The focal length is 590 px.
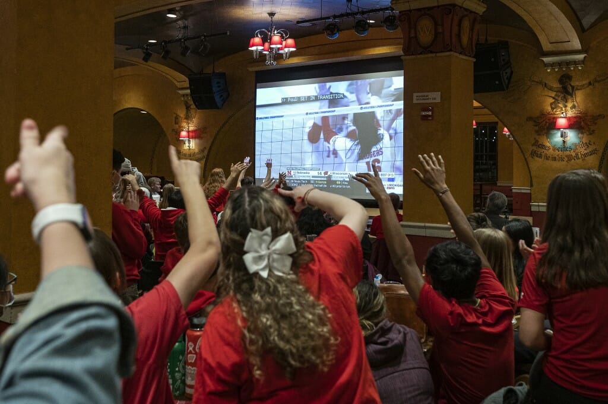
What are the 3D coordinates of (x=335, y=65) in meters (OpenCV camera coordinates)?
(0.55, -2.38, 10.28)

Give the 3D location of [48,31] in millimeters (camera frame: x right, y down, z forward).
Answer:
(-1208, -810, 2791)

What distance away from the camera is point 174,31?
11.1 metres

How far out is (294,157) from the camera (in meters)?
10.5

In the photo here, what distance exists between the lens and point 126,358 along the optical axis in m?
0.61

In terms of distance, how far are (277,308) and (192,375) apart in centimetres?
89

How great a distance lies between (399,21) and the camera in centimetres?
687

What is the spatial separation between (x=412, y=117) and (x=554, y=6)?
124 inches

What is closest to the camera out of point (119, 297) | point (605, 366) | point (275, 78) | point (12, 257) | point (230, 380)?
point (230, 380)

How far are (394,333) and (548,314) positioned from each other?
1.70ft

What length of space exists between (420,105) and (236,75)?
6937mm

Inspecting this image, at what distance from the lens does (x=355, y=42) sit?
1091cm

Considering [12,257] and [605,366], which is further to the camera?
[12,257]

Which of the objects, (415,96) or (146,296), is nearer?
(146,296)

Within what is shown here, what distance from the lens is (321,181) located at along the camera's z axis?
10164 millimetres

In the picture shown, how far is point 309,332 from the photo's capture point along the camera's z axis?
3.98 feet

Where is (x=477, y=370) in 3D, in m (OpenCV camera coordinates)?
(0.63, 0.61, 2.14)

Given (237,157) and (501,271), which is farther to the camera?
(237,157)

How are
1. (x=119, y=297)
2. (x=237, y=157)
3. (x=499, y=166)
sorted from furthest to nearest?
(x=499, y=166), (x=237, y=157), (x=119, y=297)

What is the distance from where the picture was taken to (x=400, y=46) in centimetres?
1033

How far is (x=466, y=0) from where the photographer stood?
659 centimetres

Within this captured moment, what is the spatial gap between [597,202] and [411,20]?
535 cm

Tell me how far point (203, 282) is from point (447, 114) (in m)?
5.52
